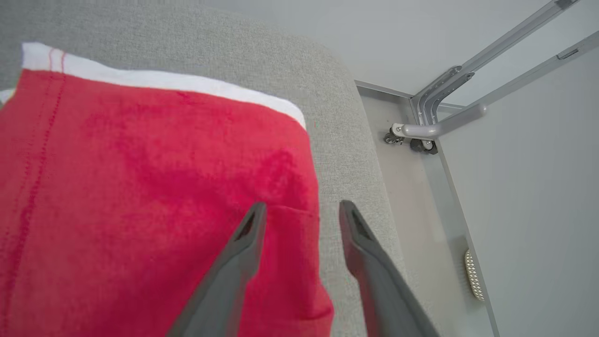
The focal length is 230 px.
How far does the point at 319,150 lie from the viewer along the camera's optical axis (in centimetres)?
21.5

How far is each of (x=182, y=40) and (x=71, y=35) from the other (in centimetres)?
7.6

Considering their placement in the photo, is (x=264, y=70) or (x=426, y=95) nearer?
(x=264, y=70)

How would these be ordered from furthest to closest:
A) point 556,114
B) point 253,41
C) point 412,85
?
point 412,85, point 556,114, point 253,41

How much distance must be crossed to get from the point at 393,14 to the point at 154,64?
0.537 meters

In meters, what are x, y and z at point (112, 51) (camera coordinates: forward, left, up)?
(0.163, 0.138, 0.100)

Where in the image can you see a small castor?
[421, 144]

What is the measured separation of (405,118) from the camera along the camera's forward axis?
81.9 cm

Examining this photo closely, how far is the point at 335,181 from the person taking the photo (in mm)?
212

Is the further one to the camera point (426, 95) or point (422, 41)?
point (426, 95)

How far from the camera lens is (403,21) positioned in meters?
0.512

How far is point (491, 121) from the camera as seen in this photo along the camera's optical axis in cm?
55.2

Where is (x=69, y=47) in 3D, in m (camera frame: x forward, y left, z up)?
(0.151, 0.160, 0.098)

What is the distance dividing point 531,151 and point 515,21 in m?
0.318

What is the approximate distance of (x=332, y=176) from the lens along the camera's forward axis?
0.699ft

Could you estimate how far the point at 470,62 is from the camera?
62.7cm

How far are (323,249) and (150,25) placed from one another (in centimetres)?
23.4

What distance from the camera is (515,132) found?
507 millimetres
